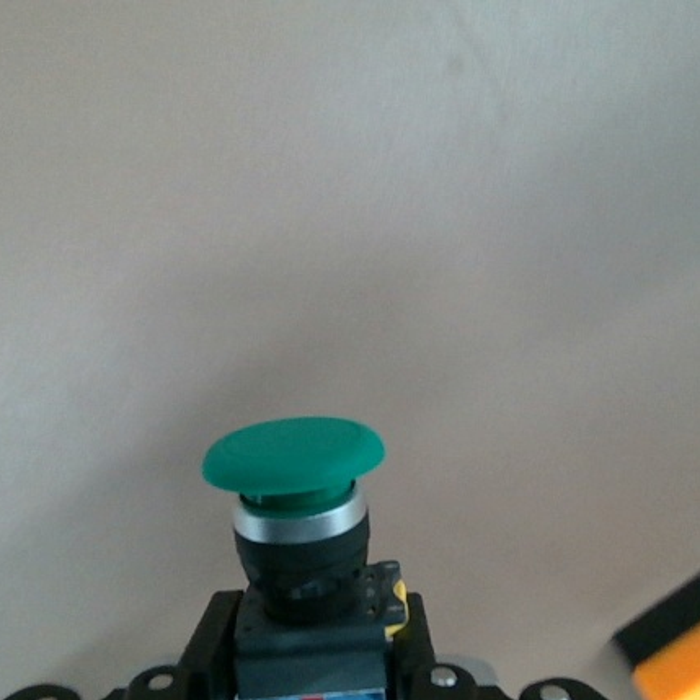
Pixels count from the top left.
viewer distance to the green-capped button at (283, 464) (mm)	133
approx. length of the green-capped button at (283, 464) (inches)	1.5
